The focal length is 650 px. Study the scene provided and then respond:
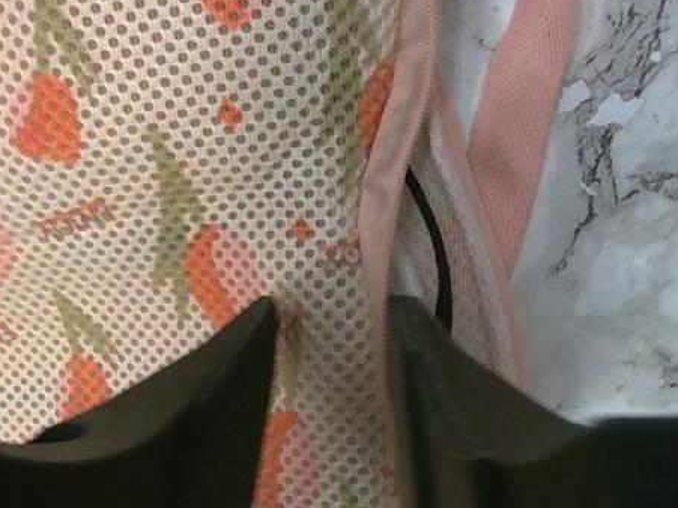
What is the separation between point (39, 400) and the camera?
18.4cm

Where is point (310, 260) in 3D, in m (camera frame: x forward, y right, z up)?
(0.142, -0.006, -0.001)

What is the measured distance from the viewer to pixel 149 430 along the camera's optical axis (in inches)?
2.91

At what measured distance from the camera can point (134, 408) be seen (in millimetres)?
84

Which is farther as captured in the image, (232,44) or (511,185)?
(511,185)

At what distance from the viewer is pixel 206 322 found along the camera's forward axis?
0.160 metres

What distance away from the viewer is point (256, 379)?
0.104m

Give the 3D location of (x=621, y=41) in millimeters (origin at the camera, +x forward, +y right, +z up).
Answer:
(150, 67, 51)

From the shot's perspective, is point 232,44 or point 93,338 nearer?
point 232,44

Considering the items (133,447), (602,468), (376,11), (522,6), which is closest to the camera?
(602,468)

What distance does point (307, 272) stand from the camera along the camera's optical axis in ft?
0.469

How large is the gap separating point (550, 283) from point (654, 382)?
0.038m

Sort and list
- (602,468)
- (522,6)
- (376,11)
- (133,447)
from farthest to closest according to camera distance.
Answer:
(522,6), (376,11), (133,447), (602,468)

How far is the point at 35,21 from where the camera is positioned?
0.453 ft

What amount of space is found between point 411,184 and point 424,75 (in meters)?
0.031

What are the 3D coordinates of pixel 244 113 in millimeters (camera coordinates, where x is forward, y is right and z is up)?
(134, -19, 29)

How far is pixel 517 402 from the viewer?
8.6cm

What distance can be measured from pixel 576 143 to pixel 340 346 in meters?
0.078

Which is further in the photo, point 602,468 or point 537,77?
point 537,77

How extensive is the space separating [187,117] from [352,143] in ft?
0.116

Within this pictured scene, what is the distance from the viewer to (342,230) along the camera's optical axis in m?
0.140

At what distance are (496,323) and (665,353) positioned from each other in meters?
0.045

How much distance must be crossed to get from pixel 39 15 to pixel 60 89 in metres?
0.016
